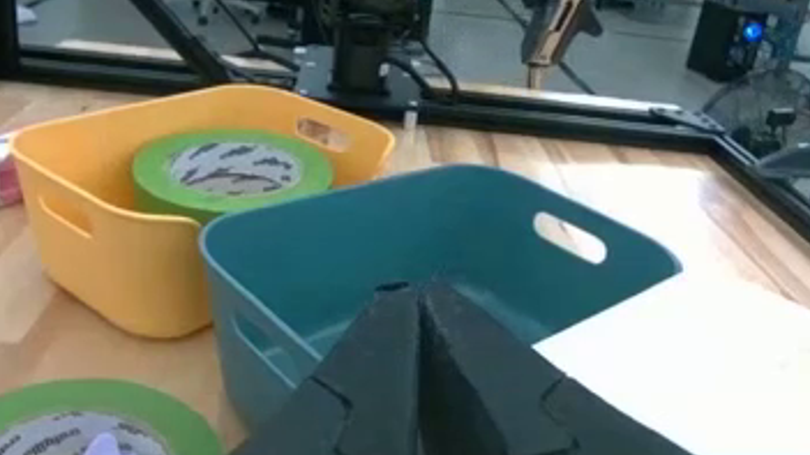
Distance from the fingertips to the green tape roll @ <208, 172>: 34 centimeters.
